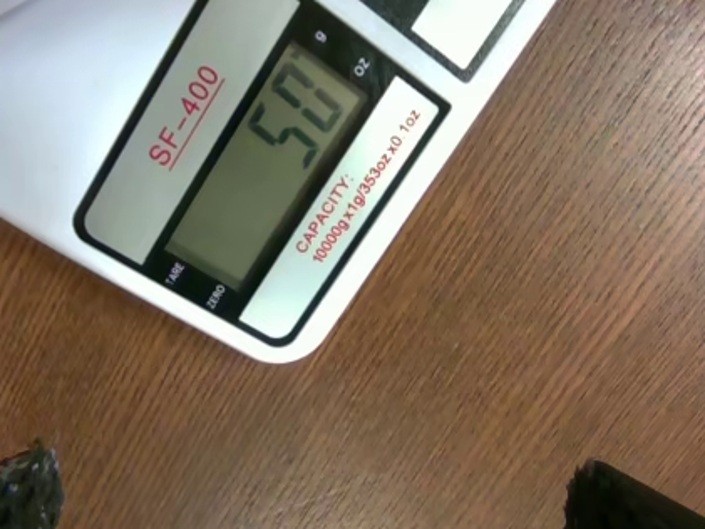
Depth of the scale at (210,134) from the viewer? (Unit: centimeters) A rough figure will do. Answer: Roughly 11 cm.
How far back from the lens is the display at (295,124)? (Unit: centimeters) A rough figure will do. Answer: Roughly 12 cm.
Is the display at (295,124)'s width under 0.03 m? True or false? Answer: True.
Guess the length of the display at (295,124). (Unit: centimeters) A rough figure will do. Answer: Roughly 5 cm.
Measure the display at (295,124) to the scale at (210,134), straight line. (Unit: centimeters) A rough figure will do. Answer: Roughly 2 cm.
